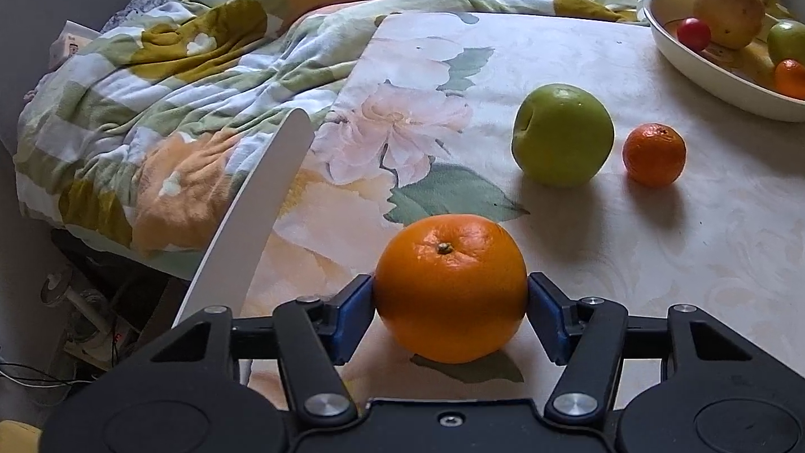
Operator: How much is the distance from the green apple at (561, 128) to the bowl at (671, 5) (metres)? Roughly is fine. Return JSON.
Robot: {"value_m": 0.26}
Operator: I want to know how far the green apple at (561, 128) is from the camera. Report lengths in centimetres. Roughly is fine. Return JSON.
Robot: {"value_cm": 19}
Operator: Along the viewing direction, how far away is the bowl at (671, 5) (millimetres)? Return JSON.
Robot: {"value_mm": 331}
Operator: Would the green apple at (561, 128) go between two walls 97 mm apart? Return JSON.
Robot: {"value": true}
